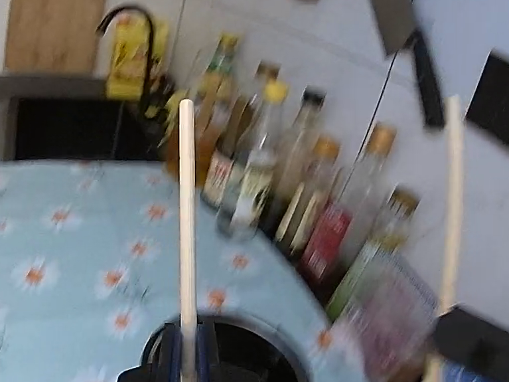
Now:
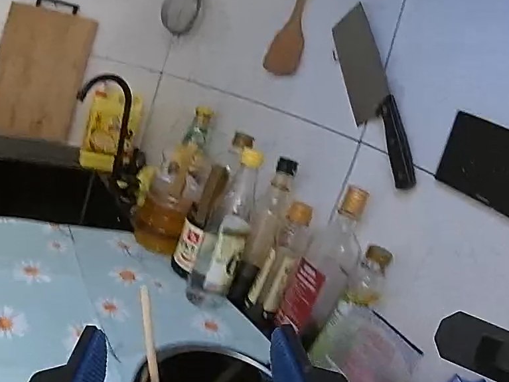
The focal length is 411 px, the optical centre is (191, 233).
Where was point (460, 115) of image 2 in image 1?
[492, 58]
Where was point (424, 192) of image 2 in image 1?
[454, 133]
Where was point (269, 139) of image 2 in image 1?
[295, 65]
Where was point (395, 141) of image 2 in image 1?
[424, 79]
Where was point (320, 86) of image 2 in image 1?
[346, 12]
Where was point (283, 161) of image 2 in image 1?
[309, 93]
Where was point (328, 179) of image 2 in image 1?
[357, 108]
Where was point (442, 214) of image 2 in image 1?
[472, 160]
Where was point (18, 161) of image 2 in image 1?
[45, 97]
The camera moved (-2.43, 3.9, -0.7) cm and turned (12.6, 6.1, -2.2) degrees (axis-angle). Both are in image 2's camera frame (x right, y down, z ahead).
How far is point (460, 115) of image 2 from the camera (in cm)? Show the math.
Match in image 1: (492, 58)
Lens distortion: too large to triangulate
Depth by eye ≈ 39.5 cm
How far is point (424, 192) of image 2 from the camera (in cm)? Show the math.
Match in image 1: (454, 133)
Lens distortion: too large to triangulate
Depth by eye ≈ 44.7 cm
